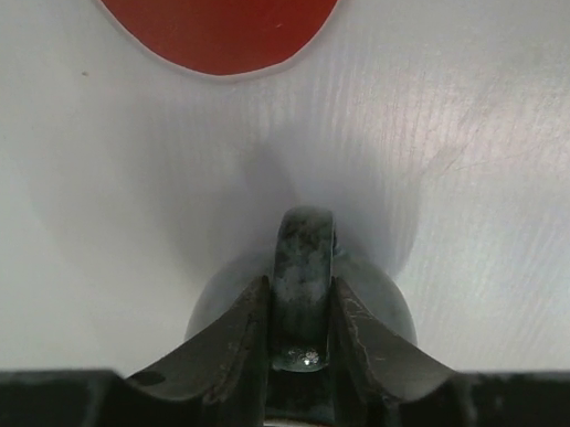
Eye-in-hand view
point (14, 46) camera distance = 6.4 inches.
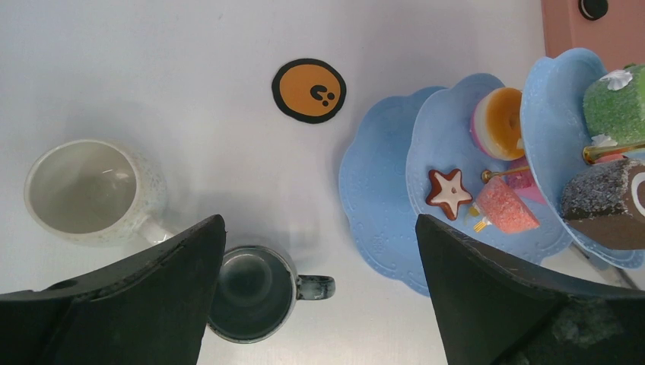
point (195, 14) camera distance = 14.6 inches.
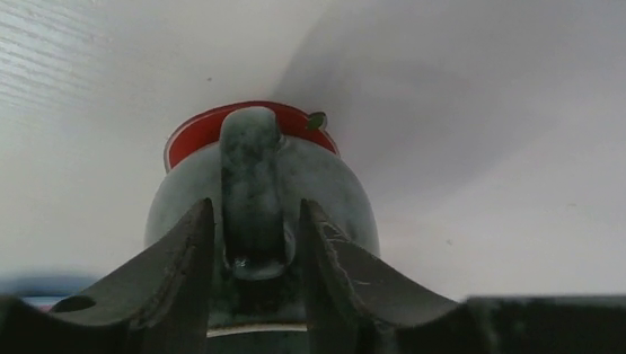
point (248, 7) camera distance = 6.3 inches.
